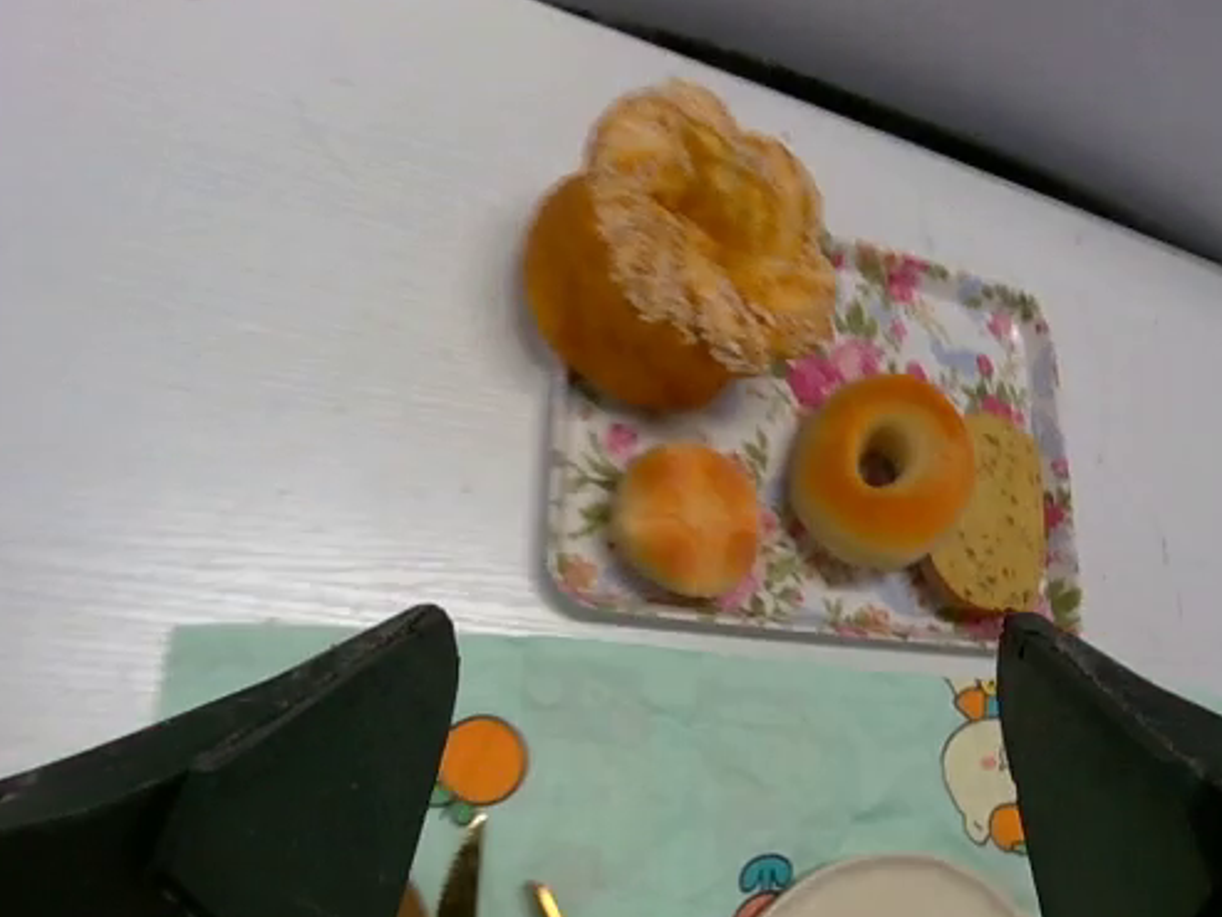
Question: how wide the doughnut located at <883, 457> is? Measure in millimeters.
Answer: Around 89 millimeters

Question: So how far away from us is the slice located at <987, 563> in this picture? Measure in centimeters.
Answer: Around 47.5 centimeters

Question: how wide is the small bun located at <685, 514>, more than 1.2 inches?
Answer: Yep

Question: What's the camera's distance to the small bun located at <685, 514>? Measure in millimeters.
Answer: Around 390 millimeters

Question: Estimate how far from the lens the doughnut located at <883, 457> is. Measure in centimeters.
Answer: Around 44.4 centimeters

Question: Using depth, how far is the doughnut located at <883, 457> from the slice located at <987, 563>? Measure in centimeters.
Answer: Around 8.1 centimeters

